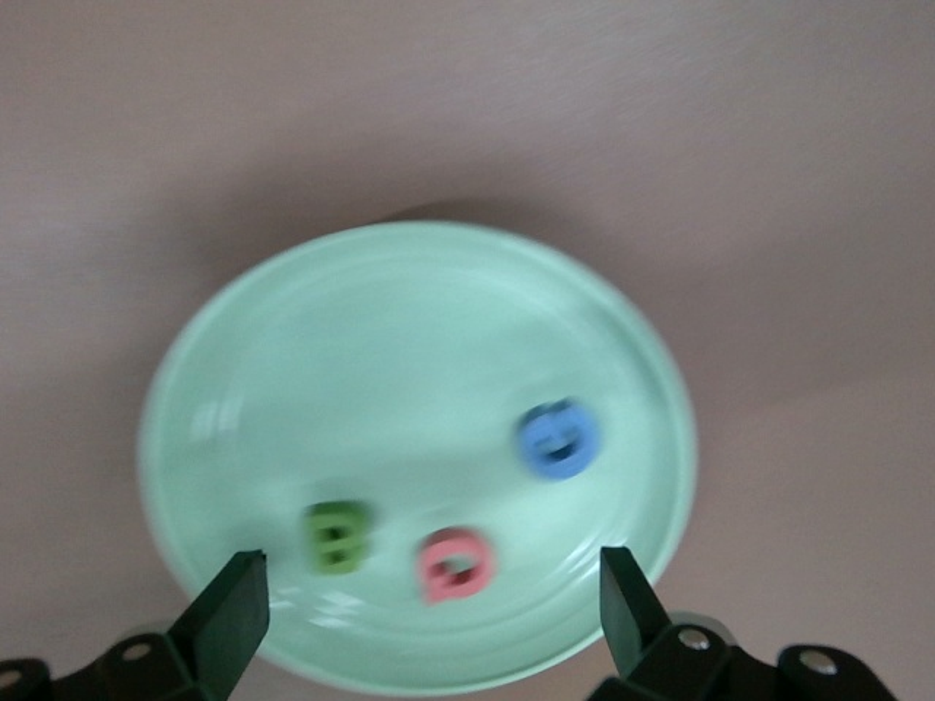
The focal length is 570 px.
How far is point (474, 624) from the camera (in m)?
0.251
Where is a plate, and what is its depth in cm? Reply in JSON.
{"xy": [292, 365], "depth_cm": 21.2}
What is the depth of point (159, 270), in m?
0.203
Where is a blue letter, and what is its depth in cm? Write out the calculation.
Pixel: (557, 440)
Endpoints: (519, 449), (596, 432)
Span in pixels = √((596 - 519)² + (449 - 432)²) = 79 px
Actual span ≈ 3.1 cm
Distance = focal length · actual span / span in pixels = 570 · 3.1 / 79 = 22.4 cm
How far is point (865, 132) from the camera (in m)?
0.192
